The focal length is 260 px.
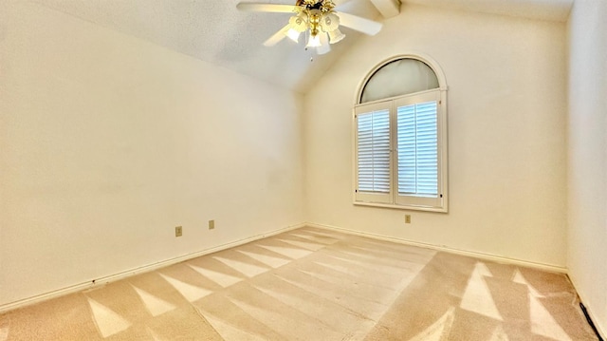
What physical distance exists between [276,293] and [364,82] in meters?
3.05

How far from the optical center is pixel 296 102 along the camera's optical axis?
438cm

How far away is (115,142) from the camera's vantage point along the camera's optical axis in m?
2.44

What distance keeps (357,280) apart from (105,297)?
81.6 inches

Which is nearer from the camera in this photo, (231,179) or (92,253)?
(92,253)

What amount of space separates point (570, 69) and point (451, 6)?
1339 millimetres

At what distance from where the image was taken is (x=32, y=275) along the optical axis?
2.01 m

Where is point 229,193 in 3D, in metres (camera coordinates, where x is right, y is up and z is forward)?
(-0.98, -0.30, 3.41)

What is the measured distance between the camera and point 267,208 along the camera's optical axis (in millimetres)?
3902

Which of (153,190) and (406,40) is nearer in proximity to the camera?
(153,190)

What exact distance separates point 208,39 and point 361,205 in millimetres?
2920

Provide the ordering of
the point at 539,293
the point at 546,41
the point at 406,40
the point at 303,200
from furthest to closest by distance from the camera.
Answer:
the point at 303,200, the point at 406,40, the point at 546,41, the point at 539,293

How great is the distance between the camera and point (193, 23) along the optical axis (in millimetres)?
2627

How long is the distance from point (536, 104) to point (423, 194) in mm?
1417

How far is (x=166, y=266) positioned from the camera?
8.92 feet

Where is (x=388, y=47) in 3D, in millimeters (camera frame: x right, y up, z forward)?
(1163, 1677, 3516)

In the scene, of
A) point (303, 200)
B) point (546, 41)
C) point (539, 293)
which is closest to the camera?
point (539, 293)

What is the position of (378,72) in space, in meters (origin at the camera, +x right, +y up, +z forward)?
(1.08, 1.40, 3.66)

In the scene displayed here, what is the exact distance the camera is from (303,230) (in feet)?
13.6

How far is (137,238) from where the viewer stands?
258cm

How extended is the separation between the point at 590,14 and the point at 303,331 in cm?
283

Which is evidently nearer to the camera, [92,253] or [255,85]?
[92,253]

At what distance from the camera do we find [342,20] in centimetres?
212
